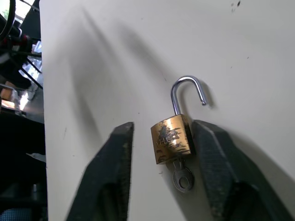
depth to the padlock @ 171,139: 9 centimeters.
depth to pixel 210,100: 10 centimeters.
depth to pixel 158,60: 13 centimeters.
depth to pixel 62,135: 19 centimeters.
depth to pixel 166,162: 10 centimeters.
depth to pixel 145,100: 13 centimeters.
